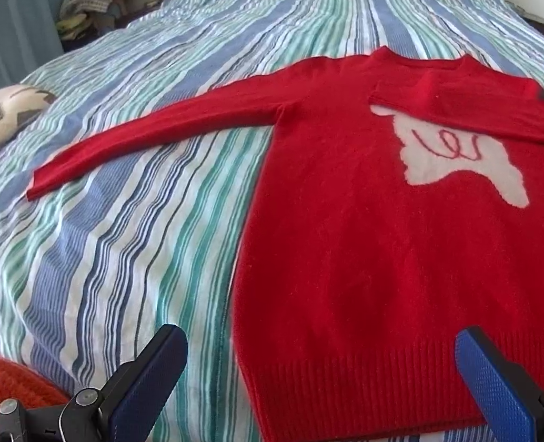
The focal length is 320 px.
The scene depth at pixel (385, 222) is 8.4 inches.
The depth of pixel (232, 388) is 6.9 inches.
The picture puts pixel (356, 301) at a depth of 7.2 inches.
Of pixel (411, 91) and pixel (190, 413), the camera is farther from pixel (411, 91).
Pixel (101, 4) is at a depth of 59.8 inches.
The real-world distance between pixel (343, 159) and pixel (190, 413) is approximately 9.0 inches.
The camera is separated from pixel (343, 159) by 10.6 inches.
